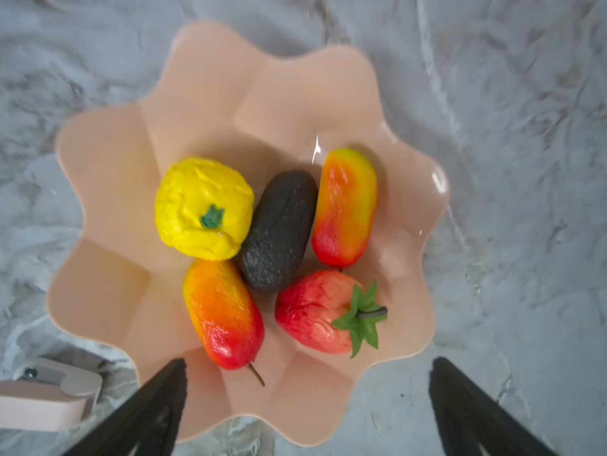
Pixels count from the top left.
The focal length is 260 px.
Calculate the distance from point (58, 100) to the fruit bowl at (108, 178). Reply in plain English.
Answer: The Euclidean distance from point (58, 100) to the fruit bowl at (108, 178) measures 11 cm.
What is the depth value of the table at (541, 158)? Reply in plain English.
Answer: From the viewpoint of this photo, the table at (541, 158) is 24 cm away.
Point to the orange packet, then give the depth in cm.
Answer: I can't find the orange packet in this picture.
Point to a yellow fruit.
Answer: (203, 209)
